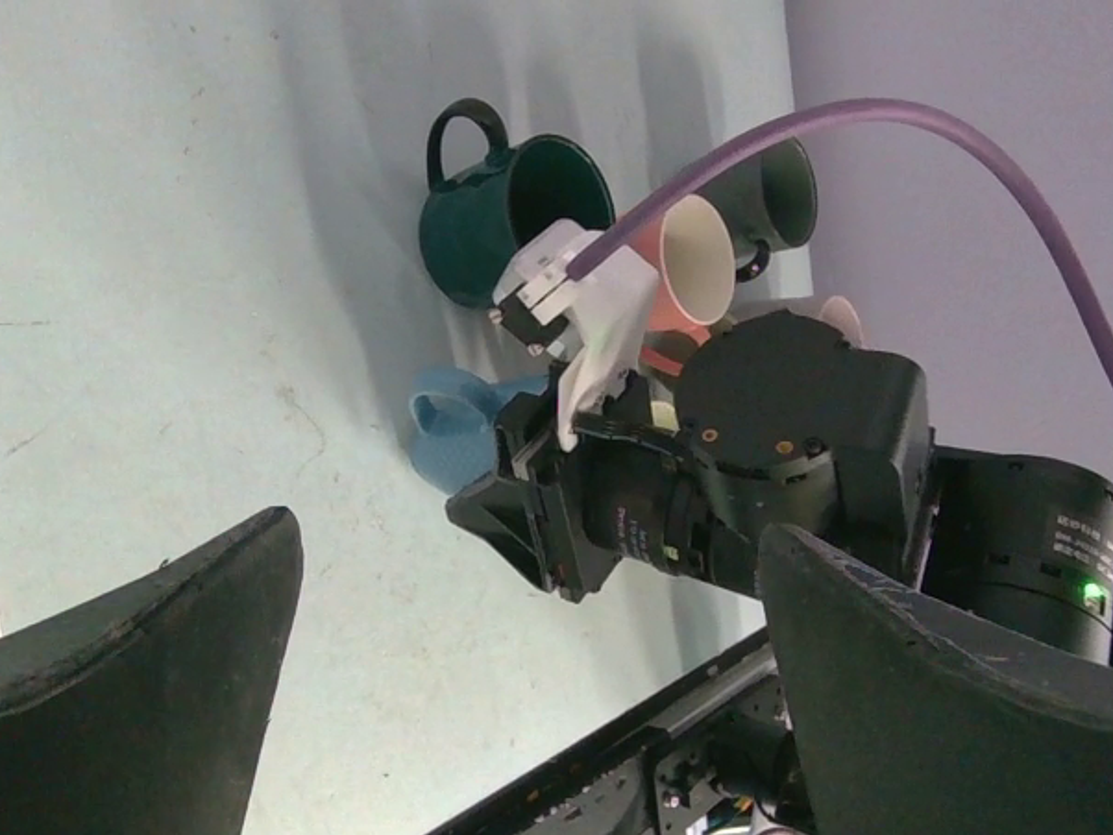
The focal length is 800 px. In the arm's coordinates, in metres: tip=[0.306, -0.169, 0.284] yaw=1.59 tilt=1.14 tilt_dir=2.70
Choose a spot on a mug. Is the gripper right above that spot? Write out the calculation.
Mug: pixel (533, 185)
Going straight down, the gripper lands at: (93, 518)
Gap right in the picture ≈ 0.214 m
Gap up in the picture ≈ 0.192 m
Picture right, in the arm's axes = (cos(yaw), sin(yaw)) = (cos(1.59), sin(1.59)) = (-0.019, 1.000)
Picture up, in the arm's axes = (-sin(yaw), cos(yaw)) = (-1.000, -0.019)
Move = gap right · picture right + gap up · picture up = 0.214 · (-0.019, 1.000) + 0.192 · (-1.000, -0.019) = (-0.196, 0.210) m
New position = tip + move = (0.306, -0.169) + (-0.196, 0.210) = (0.110, 0.041) m
Length of the move = √((-0.196)² + 0.210²) = 0.287 m
Lined up (within 0.02 m)? 0.287 ≥ 0.02, so no
